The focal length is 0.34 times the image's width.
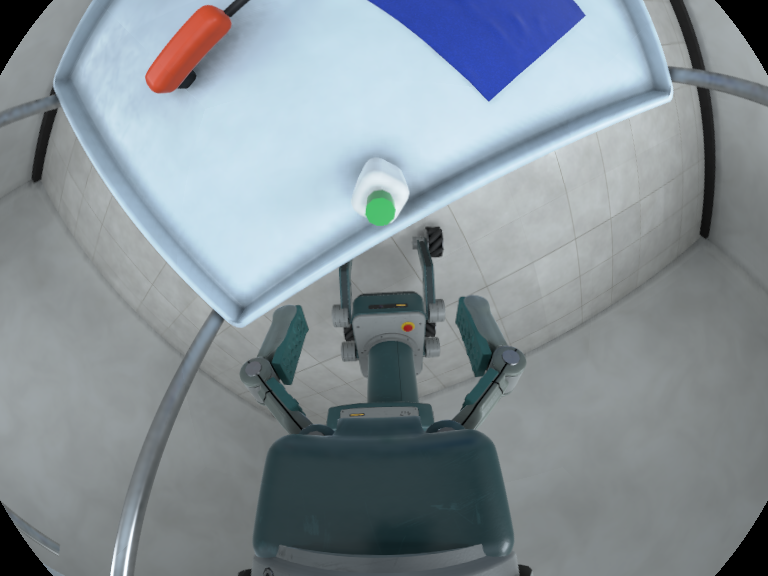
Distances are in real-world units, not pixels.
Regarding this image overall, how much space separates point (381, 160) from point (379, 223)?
0.125m

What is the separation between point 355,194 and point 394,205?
50 mm

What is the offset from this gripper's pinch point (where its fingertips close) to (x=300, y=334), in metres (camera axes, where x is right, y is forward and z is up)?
(-0.035, -0.008, -0.009)

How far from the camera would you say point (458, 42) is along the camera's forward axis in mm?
234

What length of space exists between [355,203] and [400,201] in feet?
0.153

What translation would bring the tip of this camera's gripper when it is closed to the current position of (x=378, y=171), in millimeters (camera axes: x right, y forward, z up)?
(-4, 131, 129)

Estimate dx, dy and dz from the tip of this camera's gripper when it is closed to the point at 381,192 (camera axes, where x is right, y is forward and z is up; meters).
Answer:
(-0.001, 0.119, 0.101)

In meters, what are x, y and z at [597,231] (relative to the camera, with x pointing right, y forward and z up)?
(1.247, 1.169, 0.330)

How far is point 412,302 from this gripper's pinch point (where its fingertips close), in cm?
81.1

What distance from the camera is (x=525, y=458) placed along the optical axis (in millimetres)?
1232

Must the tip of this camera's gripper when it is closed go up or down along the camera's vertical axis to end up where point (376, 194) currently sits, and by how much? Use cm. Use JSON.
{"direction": "up", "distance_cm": 9.8}

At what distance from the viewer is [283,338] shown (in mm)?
98

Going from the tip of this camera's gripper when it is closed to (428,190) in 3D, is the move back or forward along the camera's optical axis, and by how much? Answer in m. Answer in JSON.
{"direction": "forward", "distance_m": 0.245}

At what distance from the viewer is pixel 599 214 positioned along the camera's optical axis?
3.630 feet

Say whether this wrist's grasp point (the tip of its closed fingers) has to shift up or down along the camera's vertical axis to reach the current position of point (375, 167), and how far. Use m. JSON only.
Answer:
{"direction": "up", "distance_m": 0.138}

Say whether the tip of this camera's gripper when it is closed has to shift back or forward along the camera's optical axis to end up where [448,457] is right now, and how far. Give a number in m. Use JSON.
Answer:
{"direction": "back", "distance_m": 0.072}

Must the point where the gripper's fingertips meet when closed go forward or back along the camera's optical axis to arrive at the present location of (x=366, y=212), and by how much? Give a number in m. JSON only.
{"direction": "forward", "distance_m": 0.112}

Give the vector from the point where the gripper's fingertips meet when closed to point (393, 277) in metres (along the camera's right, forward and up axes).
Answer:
(0.050, 1.223, 0.065)

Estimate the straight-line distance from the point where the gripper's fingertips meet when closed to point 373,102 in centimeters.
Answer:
31.0

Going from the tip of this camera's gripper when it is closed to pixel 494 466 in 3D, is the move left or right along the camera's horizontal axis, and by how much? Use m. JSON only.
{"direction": "right", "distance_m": 0.026}
